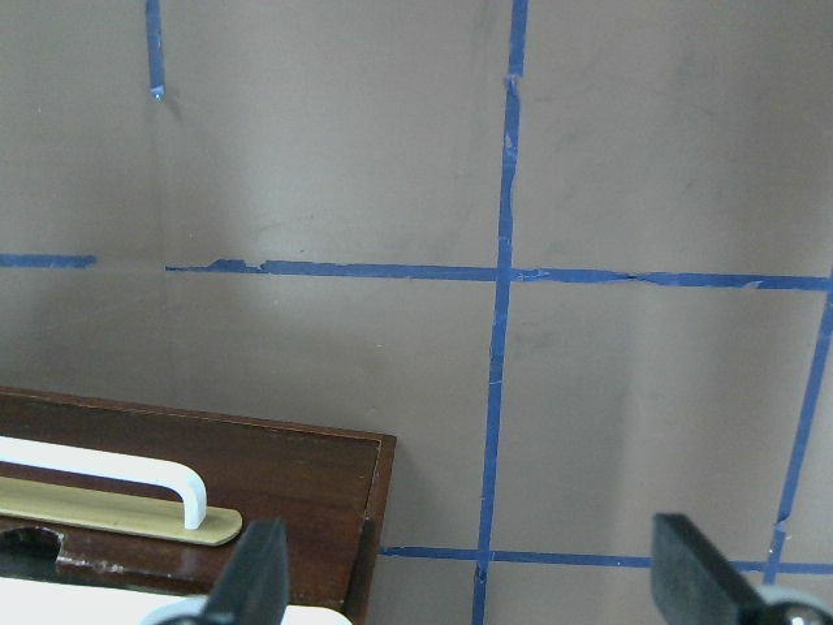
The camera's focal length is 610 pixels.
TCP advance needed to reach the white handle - 143 millimetres
